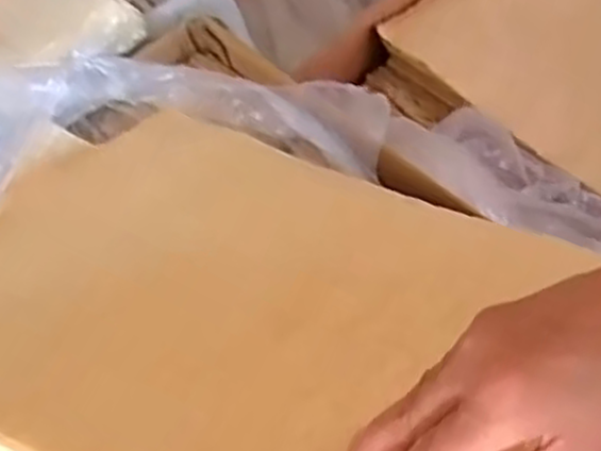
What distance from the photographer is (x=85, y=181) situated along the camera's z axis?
0.62 metres

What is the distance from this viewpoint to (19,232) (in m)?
0.57

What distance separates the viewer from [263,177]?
608 millimetres

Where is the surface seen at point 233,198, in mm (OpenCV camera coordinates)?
(-44, -18, 593)

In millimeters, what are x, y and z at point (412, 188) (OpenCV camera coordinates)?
(79, -26, 566)

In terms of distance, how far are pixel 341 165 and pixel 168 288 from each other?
0.16 metres

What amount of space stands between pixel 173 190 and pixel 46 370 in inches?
7.85

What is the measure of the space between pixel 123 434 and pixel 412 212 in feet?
0.80

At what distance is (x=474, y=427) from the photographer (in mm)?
271

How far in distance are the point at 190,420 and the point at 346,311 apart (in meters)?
0.12

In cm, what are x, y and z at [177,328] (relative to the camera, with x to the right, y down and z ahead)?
(-6.6, 5.8, 47.3)

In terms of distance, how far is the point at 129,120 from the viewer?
2.282 ft

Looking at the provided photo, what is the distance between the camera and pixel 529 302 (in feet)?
0.95

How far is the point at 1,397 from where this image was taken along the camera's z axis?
1.375 ft

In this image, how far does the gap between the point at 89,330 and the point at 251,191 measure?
0.17 m

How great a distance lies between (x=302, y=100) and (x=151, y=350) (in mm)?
233

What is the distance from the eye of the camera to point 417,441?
0.966ft

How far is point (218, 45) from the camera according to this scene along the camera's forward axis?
28.57 inches
